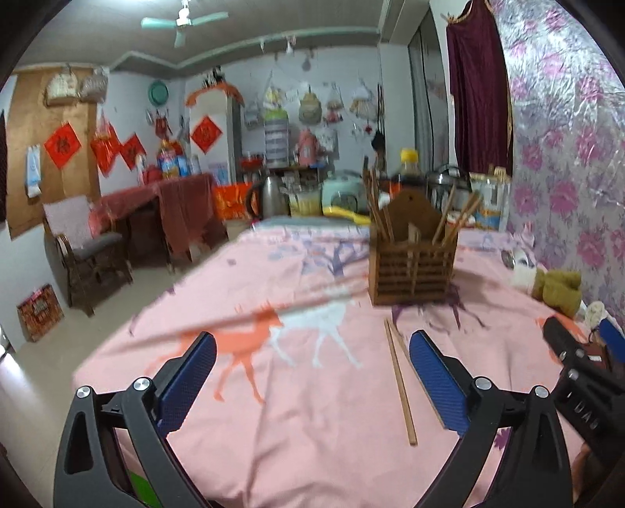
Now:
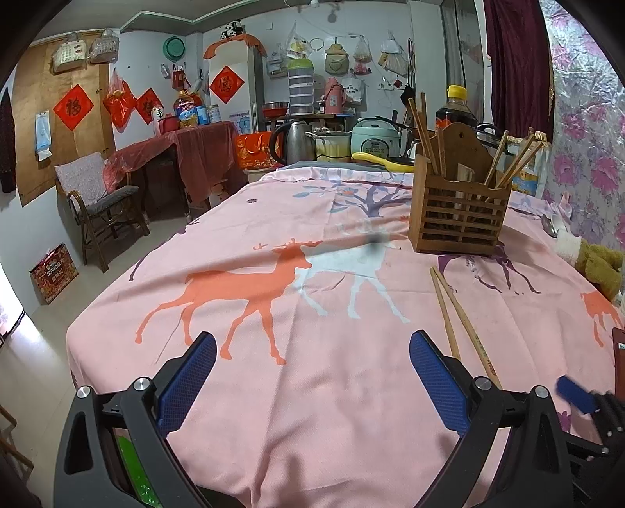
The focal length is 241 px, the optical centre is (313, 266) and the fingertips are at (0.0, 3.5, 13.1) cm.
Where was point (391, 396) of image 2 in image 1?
[346, 423]
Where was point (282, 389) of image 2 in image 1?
[263, 421]
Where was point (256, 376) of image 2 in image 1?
[243, 412]
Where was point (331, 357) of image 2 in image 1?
[300, 397]
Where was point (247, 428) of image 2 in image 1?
[239, 449]
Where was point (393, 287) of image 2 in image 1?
[350, 339]
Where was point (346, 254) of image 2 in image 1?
[312, 312]
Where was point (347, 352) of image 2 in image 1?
[312, 393]
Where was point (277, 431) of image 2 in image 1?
[261, 450]
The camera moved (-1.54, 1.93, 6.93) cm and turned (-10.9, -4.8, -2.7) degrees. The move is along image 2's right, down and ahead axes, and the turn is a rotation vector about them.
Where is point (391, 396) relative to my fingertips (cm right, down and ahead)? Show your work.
Same point in image 1: (346, 423)
Lens distortion: too large to triangulate
Estimated depth ≈ 16.3 cm
Right of the camera ≈ 6.1 cm
Down from the camera ≈ 10.3 cm
From the fingertips = (right, down, depth) - fingertips = (6.1, 10.3, 16.3) - (0.0, 3.5, 13.1) = (6.1, 6.8, 3.2) cm
Between the fingers? no
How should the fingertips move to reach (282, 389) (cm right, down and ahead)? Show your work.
Same point in image 1: (263, 421)
Lens distortion: too large to triangulate
Estimated depth ≈ 17.3 cm
Right of the camera ≈ -2.5 cm
Down from the camera ≈ 9.9 cm
From the fingertips = (right, down, depth) - fingertips = (-2.5, 9.9, 17.3) - (0.0, 3.5, 13.1) = (-2.5, 6.4, 4.2) cm
Between the fingers? no
